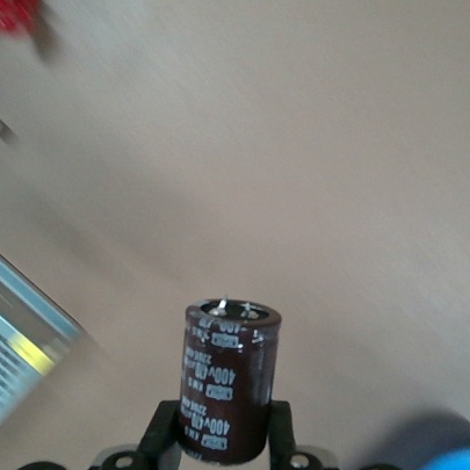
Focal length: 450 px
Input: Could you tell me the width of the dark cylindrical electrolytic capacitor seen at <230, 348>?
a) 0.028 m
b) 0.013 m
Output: a)
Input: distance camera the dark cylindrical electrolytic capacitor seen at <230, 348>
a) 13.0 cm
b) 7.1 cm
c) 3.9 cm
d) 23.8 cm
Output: a)
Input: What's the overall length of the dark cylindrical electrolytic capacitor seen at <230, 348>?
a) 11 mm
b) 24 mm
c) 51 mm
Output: c)
